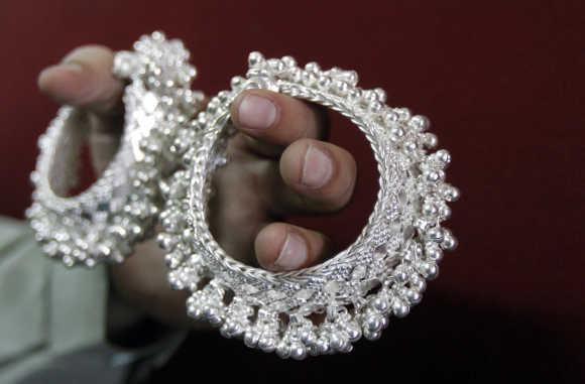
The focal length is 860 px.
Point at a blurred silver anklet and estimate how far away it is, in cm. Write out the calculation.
Position in the image: (126, 171)
Endpoints: (60, 258), (181, 42)
Apparent span = √((181 − 60)² + (258 − 42)²) = 248 px
Physical span ≈ 8.5 cm
Depth = focal length × physical span / apparent span = 860 × 8.5 / 248 = 29.5 cm
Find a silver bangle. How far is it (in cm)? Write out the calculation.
Position in the image: (340, 276)
Endpoints: (189, 303), (446, 152)
Apparent span = √((446 − 189)² + (303 − 152)²) = 298 px
Physical span ≈ 8.3 cm
Depth = focal length × physical span / apparent span = 860 × 8.3 / 298 = 24.0 cm
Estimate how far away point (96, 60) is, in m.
0.315
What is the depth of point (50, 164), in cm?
33.4
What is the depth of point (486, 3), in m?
0.308
